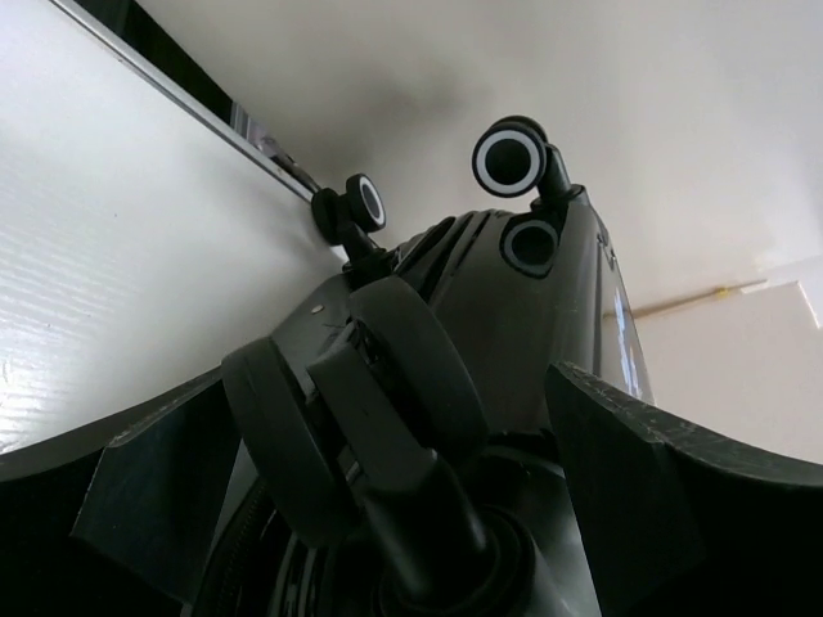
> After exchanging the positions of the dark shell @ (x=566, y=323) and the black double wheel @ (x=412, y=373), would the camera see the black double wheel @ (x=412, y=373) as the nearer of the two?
no
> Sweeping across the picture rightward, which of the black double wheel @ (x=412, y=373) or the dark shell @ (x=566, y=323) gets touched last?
the dark shell
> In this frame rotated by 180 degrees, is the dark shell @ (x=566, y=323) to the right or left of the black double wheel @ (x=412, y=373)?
left
